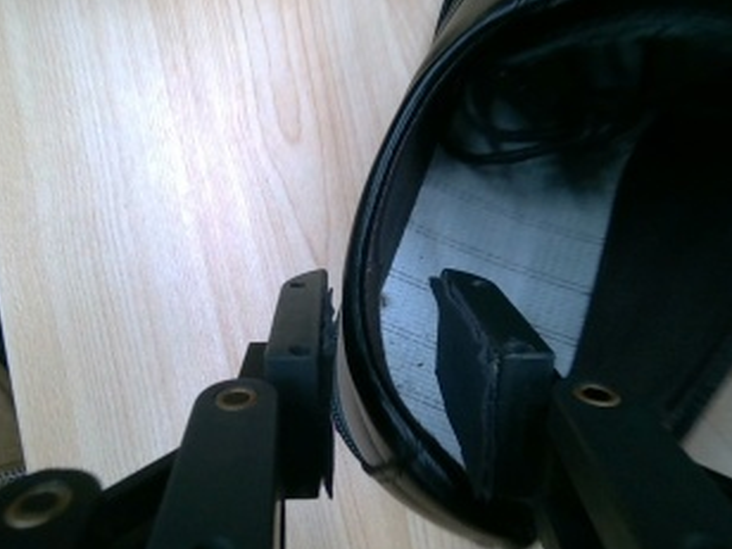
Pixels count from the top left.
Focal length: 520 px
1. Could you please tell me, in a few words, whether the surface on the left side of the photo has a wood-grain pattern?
Yes, it does.
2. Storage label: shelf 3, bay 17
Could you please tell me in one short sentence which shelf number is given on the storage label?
The storage label gives shelf 3.
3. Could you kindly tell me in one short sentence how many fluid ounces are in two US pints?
There are 32 US fluid ounces in two US pints.
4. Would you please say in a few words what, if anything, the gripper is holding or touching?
Nothing clearly gripped; jaws straddle a rim
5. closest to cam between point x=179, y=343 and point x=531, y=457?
In the depth comparison of point x=179, y=343 and point x=531, y=457, the closer one is point x=531, y=457.
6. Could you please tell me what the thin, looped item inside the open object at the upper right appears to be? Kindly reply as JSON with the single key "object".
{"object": "black cord or cable"}
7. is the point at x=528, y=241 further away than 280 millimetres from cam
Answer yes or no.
no
